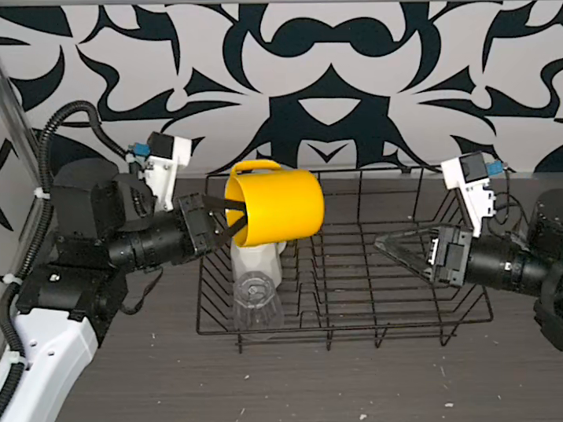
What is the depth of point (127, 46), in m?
1.050
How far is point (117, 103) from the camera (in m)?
1.142
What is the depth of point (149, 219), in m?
0.639
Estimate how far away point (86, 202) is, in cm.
55.0
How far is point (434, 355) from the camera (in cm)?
98.3
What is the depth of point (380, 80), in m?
1.105
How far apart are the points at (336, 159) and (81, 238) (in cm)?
75.3
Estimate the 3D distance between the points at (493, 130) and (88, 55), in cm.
78.6
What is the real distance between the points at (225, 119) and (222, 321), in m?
0.420
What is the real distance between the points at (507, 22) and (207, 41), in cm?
51.7
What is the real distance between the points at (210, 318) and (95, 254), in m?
0.375
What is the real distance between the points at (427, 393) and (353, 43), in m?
0.610
